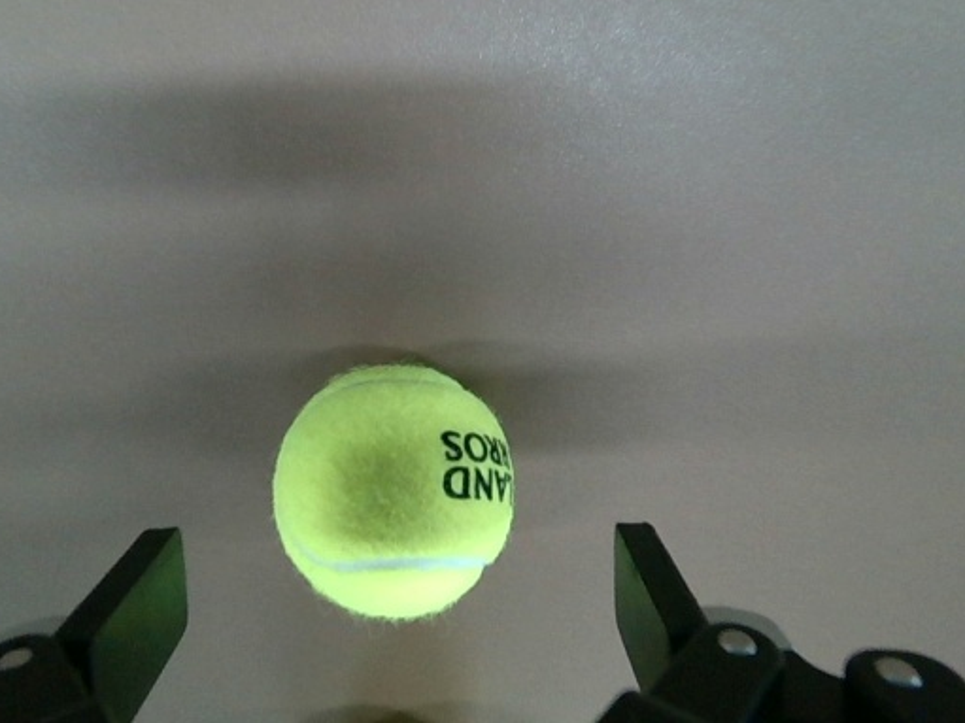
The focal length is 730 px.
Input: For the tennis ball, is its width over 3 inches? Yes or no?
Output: no
